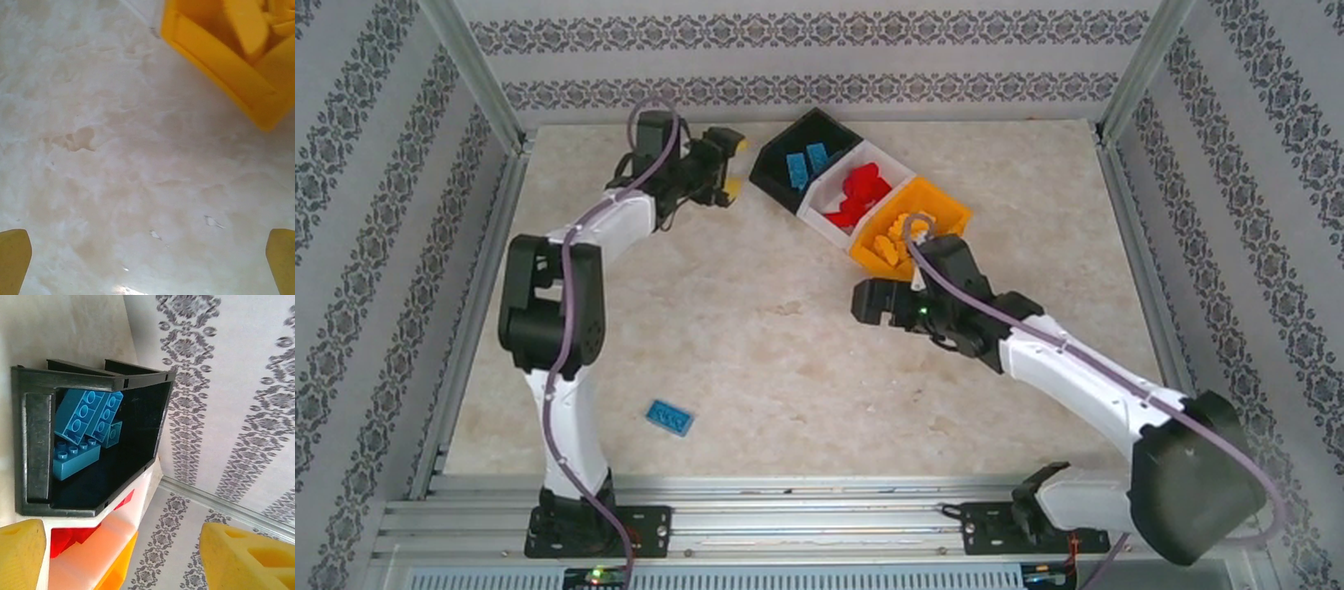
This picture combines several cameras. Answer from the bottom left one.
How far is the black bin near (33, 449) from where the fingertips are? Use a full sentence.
The gap from the gripper tips to the black bin near (33, 449) is around 110 mm.
